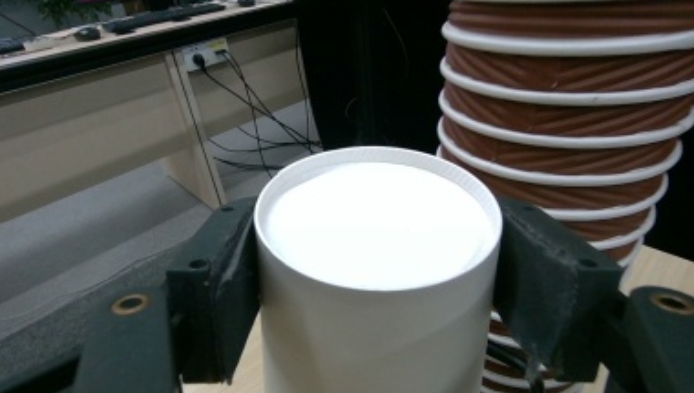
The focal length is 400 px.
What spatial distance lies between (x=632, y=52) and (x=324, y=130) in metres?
1.384

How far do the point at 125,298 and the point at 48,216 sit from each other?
82.55 inches

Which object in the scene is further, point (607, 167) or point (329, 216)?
point (607, 167)

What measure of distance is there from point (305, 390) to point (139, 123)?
146.7cm

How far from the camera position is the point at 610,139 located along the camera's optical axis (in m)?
0.122

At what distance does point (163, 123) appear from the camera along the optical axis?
4.573 feet

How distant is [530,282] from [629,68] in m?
0.077

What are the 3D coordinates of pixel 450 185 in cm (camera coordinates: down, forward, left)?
(-0.3, 10.0, -2.6)

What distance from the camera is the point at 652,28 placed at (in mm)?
108

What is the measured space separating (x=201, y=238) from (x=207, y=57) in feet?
4.833

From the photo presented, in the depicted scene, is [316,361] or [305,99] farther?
[305,99]

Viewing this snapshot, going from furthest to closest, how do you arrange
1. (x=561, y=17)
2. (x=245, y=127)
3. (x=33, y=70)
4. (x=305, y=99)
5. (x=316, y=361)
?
(x=245, y=127)
(x=305, y=99)
(x=33, y=70)
(x=561, y=17)
(x=316, y=361)

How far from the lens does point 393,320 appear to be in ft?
0.237

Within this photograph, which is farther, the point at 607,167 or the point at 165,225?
the point at 165,225

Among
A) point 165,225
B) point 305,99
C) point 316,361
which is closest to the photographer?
point 316,361

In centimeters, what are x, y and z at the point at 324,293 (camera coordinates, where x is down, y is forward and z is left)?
(1.8, 7.3, 0.4)

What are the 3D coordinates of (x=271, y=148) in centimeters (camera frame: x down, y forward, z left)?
(-24.6, 205.2, 39.4)

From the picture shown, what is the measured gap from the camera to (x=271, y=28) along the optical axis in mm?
1534

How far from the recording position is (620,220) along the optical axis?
0.141m

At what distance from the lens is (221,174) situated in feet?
6.208

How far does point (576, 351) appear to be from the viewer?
7.2 centimetres

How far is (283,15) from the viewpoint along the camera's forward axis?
1038 mm
